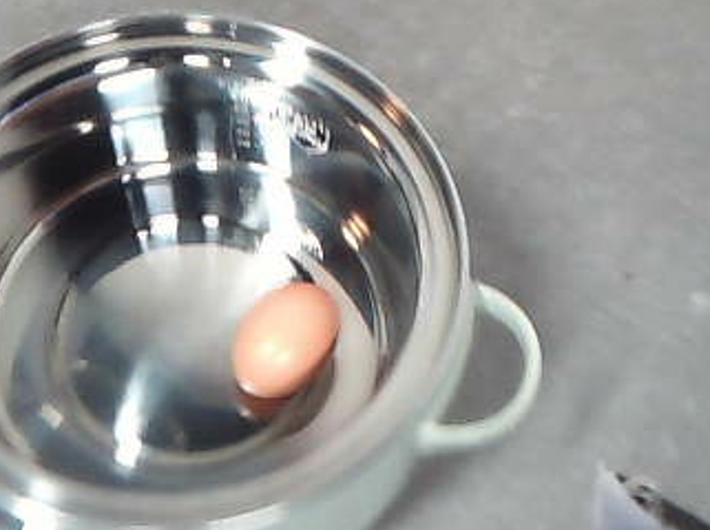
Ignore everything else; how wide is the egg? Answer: Just about 61 mm.
